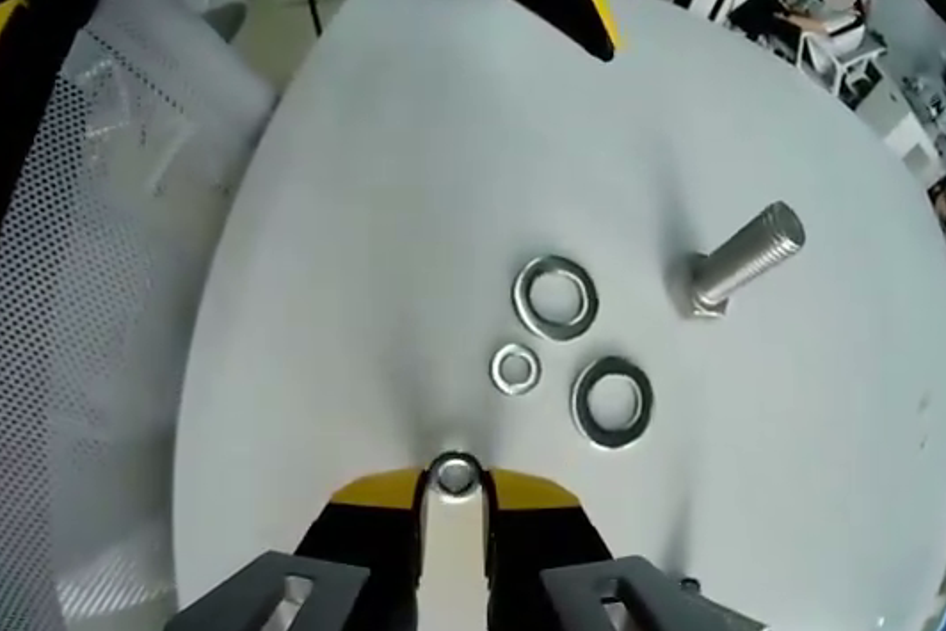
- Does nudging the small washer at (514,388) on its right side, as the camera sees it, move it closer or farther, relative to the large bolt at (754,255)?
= farther
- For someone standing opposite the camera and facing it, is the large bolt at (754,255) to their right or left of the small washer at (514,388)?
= left
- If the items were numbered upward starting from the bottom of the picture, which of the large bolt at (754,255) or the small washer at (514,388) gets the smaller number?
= the small washer
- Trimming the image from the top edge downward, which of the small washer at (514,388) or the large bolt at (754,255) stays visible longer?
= the small washer
